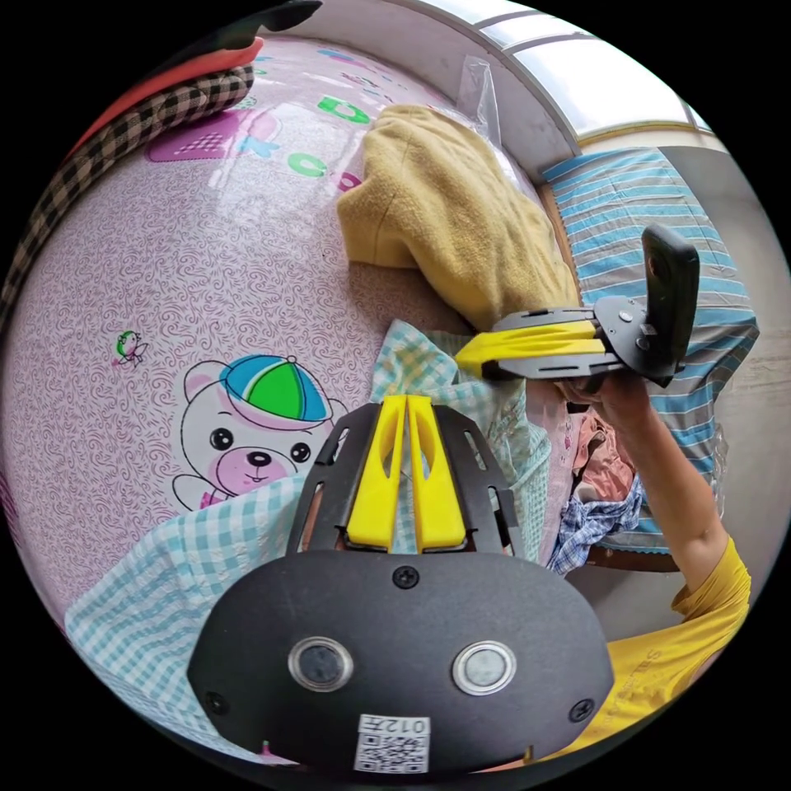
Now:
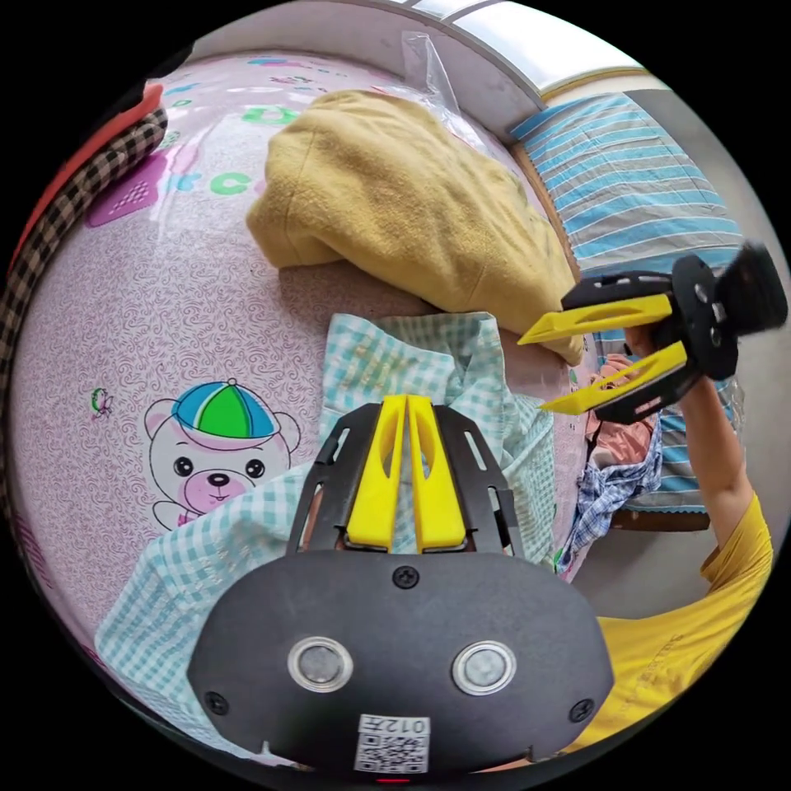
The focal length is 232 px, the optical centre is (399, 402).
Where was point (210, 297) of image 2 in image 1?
[280, 268]
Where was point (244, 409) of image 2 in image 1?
[299, 390]
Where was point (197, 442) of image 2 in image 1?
[242, 415]
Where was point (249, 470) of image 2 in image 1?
[294, 453]
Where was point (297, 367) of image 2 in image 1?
[356, 359]
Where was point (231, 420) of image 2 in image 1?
[285, 398]
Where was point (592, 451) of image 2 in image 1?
[577, 485]
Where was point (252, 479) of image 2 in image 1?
[296, 463]
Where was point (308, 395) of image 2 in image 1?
[362, 388]
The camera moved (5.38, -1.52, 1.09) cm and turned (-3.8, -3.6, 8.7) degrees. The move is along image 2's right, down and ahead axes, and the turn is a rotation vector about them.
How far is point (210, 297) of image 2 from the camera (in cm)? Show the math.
Same point in image 1: (280, 268)
Lens distortion: too large to triangulate
Estimated depth: about 14.0 cm
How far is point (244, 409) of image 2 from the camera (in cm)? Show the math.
Same point in image 1: (299, 390)
Lens distortion: too large to triangulate
Estimated depth: about 15.4 cm
